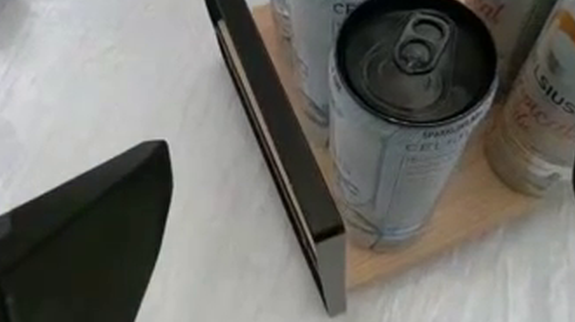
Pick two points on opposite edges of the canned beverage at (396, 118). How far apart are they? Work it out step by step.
Physical size ≈ 5.3 cm
Edges: (331, 120), (482, 117)
Size in the image = √((482 - 331)² + (120 - 117)²) = 151 px
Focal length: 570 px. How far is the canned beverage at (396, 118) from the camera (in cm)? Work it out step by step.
Depth = focal length · physical size / size in the image = 570 · 5.3 / 151 = 20.0 cm
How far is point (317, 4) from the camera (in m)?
0.218
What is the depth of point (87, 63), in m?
0.433
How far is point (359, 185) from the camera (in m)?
0.236
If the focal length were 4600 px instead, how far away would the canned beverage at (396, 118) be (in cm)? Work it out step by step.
Depth = focal length · physical size / size in the image = 4600 · 5.3 / 151 = 161.5 cm
